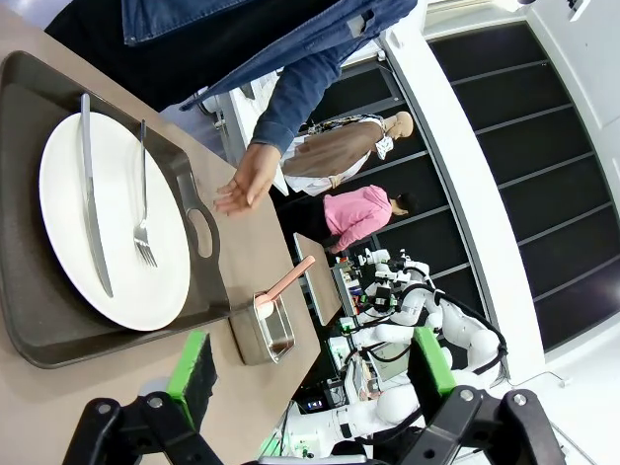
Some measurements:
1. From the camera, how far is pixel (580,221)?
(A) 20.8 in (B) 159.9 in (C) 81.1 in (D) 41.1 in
(B) 159.9 in
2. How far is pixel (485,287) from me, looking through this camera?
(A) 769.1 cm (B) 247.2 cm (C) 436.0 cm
(C) 436.0 cm
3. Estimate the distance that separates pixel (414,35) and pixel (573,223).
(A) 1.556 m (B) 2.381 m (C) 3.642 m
(C) 3.642 m
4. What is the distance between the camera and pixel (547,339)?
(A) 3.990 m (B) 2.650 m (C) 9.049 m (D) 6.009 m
(A) 3.990 m
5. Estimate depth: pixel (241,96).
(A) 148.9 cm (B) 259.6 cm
(A) 148.9 cm
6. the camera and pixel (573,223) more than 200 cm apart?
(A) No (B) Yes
(B) Yes
